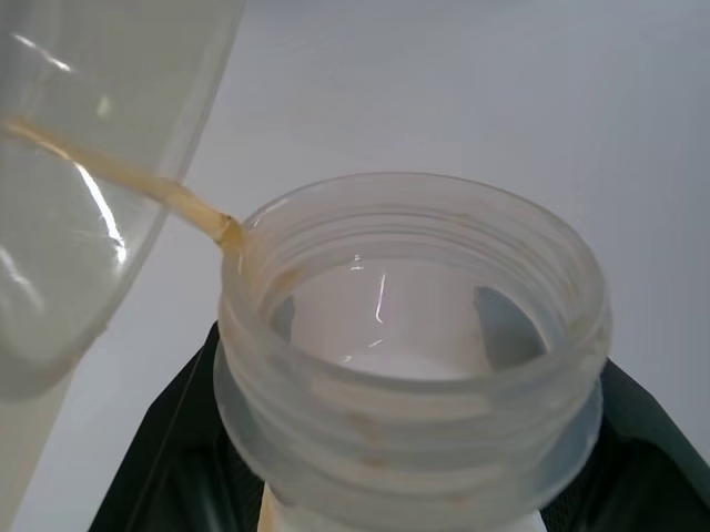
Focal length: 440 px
Prompt: In this picture, how far from the camera is point (586, 488)?
Response: Around 0.068 m.

Prompt: What depth would a depth sensor at the camera report for point (216, 421)?
Response: Around 0.063 m.

Prompt: Estimate the distance that separates point (643, 483) and point (607, 444).
Response: Around 0.007 m.

Prompt: how far is point (586, 488) from point (216, 421) in real life
Response: Around 0.058 m.

